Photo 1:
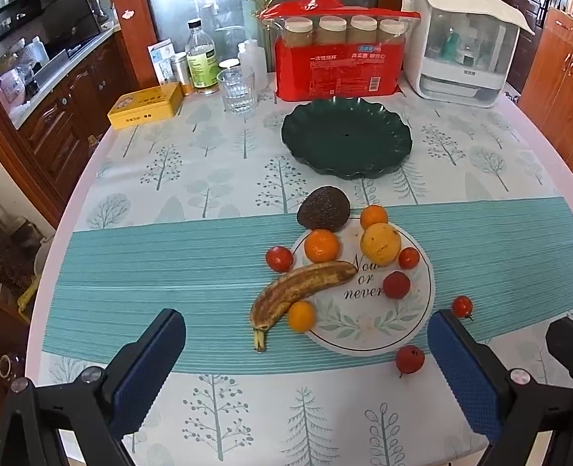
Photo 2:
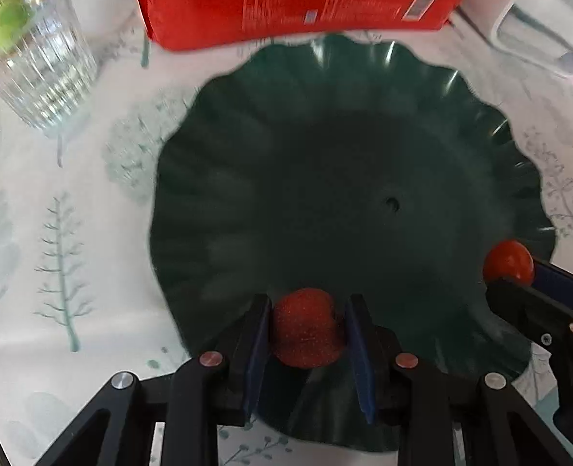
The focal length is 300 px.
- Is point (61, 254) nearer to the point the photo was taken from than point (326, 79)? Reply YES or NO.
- YES
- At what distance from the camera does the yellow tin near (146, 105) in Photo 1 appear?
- 60.3 centimetres
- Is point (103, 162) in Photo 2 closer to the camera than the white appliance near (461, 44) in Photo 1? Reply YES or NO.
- YES
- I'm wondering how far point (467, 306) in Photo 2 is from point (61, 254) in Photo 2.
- 23.8 centimetres
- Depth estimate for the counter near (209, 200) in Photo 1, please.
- 47.1 centimetres
